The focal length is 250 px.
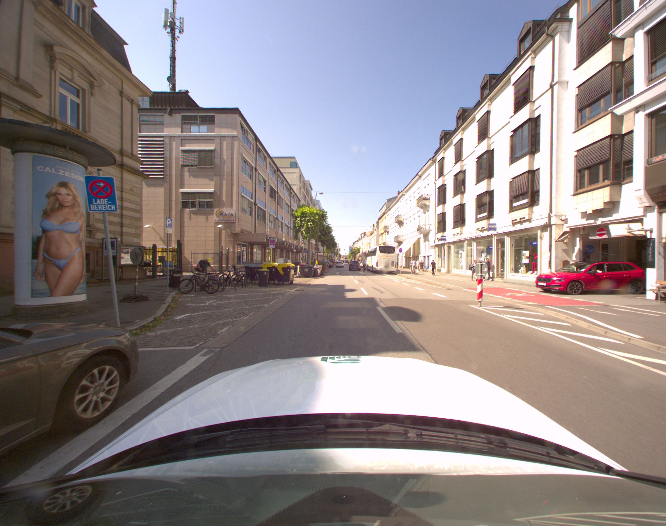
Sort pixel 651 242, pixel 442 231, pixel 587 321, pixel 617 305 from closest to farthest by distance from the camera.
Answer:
pixel 587 321, pixel 617 305, pixel 651 242, pixel 442 231

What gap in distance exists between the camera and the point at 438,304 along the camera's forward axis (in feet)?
28.2

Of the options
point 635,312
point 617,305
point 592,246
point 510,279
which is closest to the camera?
point 635,312

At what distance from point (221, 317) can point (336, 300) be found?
411cm

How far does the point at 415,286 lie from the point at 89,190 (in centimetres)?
1466

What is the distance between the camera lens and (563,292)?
12.0 m

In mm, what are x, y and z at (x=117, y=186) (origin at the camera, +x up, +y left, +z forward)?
(1375, 4101, 4633)

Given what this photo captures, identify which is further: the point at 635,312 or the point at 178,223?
the point at 178,223

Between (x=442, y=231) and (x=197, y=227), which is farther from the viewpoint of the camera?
(x=442, y=231)

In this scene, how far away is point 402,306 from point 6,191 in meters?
13.8

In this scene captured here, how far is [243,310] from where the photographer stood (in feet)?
25.9

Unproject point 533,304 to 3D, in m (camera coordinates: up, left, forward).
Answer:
(-1.54, -7.17, 9.12)

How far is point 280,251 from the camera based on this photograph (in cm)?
4706

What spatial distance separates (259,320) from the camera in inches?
255

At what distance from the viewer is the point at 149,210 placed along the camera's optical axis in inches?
1034

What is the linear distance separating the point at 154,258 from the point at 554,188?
33.3 meters

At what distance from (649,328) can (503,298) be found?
5.09m

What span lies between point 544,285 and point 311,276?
55.8 feet

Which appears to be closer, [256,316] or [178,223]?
[256,316]

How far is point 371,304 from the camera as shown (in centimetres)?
845

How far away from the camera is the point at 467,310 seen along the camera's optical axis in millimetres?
7780

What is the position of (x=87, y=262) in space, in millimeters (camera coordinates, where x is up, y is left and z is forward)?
(-14, 6873, 6840)

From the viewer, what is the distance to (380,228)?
79.3 metres
